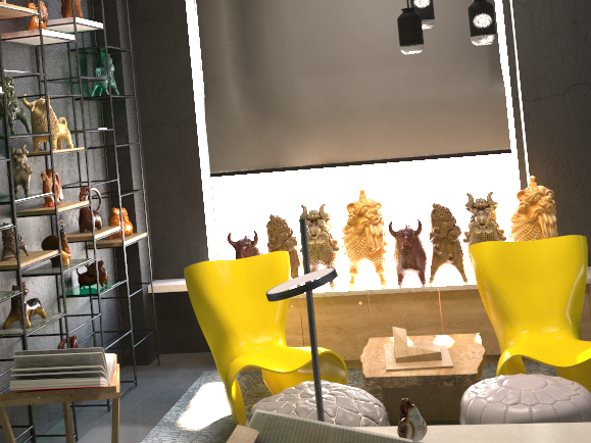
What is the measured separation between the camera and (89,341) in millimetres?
6075

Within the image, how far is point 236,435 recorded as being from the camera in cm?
210

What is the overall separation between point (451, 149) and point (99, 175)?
2.51 metres

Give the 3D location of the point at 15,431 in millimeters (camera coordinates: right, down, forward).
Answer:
(-1524, 1133, 5033)

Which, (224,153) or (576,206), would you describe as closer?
(576,206)

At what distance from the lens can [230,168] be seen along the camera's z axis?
6709mm

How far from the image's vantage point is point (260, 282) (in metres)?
5.48

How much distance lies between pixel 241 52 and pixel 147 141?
99cm

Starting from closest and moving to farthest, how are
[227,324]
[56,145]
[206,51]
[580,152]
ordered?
[227,324] → [56,145] → [580,152] → [206,51]

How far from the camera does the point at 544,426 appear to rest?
2.50m

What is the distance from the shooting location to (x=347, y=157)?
656cm

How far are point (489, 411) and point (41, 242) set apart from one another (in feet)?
9.17

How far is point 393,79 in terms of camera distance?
21.1ft

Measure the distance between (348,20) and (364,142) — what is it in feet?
2.91

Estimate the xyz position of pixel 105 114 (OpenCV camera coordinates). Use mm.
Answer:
(-1386, -774, 6500)

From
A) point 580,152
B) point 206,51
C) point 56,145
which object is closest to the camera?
point 56,145

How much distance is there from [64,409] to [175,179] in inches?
101

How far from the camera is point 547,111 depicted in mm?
6083

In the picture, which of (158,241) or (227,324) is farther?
(158,241)

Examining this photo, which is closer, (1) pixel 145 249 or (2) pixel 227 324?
(2) pixel 227 324

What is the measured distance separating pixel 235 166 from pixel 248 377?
5.03ft

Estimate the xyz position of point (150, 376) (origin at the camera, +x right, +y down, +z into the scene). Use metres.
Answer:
(-1.01, 1.06, 6.40)

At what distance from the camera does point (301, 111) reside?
21.5 ft
